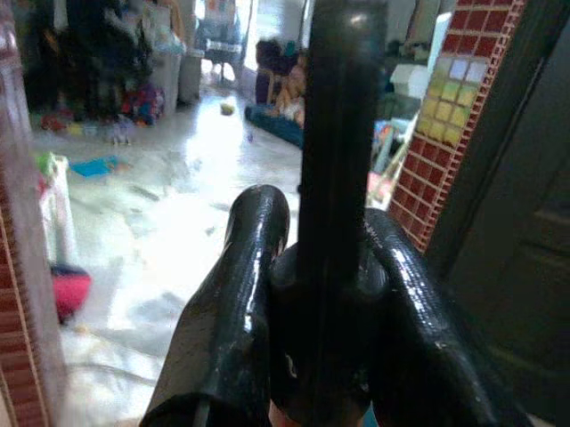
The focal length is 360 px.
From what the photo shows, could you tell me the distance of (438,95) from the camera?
0.84 m

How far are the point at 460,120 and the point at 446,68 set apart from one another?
0.13 meters

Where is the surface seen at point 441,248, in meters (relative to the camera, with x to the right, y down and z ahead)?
(0.388, 0.093, 0.915)

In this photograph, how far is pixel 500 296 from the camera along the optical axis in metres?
0.93

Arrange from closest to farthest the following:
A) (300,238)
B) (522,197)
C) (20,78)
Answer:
(300,238) → (20,78) → (522,197)

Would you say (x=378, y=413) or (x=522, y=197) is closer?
(x=378, y=413)

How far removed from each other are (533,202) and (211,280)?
0.95 meters

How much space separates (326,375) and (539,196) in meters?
0.94

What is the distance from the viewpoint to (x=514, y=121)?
2.540 feet

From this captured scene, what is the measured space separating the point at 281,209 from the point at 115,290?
4.023 ft

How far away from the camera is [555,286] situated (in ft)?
2.85

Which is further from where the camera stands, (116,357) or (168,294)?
(168,294)

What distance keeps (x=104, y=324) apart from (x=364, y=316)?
116.2 centimetres

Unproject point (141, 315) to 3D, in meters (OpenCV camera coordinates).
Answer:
(-0.442, 0.312, 1.091)

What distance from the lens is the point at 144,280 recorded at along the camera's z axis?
1.23m

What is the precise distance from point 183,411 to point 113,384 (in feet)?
3.33

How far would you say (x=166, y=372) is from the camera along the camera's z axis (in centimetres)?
6.0

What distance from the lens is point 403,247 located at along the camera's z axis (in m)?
0.07

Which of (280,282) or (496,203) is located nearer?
(280,282)

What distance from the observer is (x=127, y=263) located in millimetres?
1283

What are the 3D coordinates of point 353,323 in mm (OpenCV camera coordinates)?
(11, 18, 59)

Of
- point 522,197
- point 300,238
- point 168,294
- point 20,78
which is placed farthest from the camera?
point 168,294

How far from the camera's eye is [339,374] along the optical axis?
0.204ft
